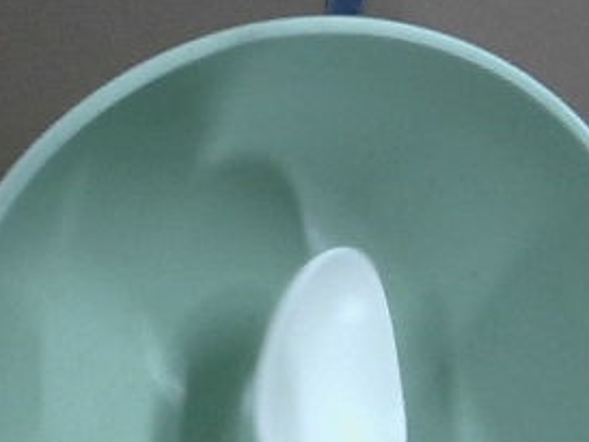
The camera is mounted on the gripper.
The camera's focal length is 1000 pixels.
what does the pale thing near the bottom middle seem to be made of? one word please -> plastic
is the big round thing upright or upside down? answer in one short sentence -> it's upright, with its open side facing the camera.
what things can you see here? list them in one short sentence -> there's a pale green bowl, a white spoon inside it, and a bit of something dark blue at the top edge, on a grey-brown surface.
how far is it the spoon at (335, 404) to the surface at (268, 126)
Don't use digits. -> five centimetres
